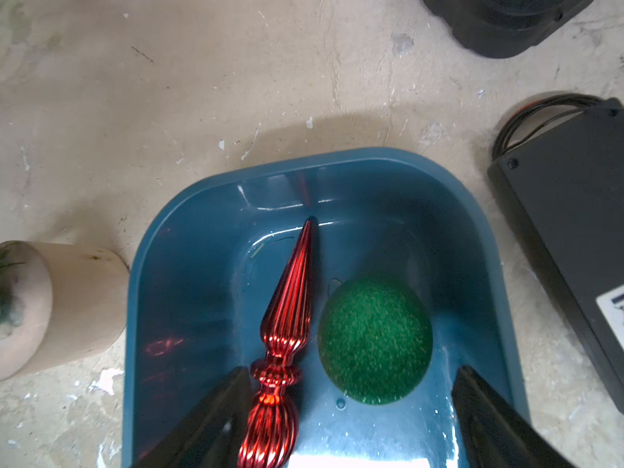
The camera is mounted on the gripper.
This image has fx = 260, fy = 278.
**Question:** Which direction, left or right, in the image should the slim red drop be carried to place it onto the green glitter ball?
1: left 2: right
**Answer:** 2: right

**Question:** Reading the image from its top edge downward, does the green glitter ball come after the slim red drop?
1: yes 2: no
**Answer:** 2: no

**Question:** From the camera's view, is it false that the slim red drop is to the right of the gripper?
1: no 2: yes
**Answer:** 2: yes

